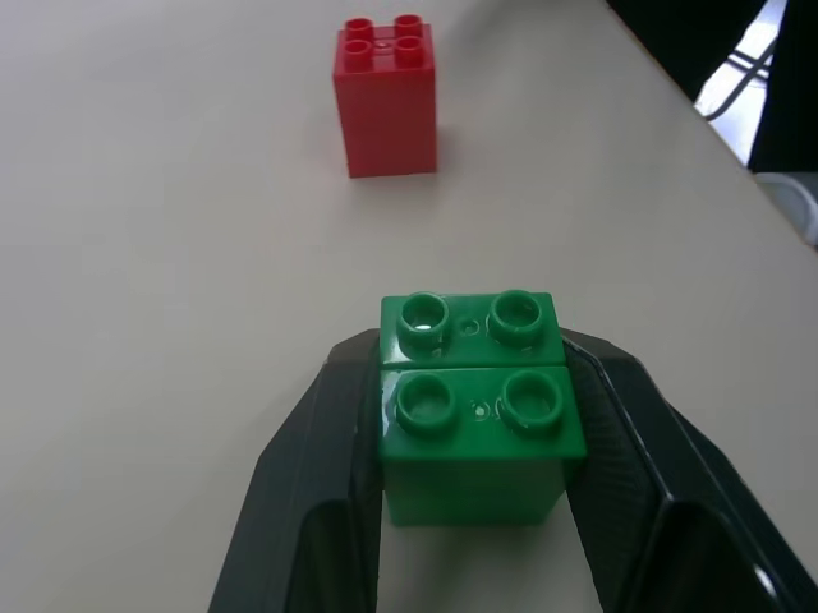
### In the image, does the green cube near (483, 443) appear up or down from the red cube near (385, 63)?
down

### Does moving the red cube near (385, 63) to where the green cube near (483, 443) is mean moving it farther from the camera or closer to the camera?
closer

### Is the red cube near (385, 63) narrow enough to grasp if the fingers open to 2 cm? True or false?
false

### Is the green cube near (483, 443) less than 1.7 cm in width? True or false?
false

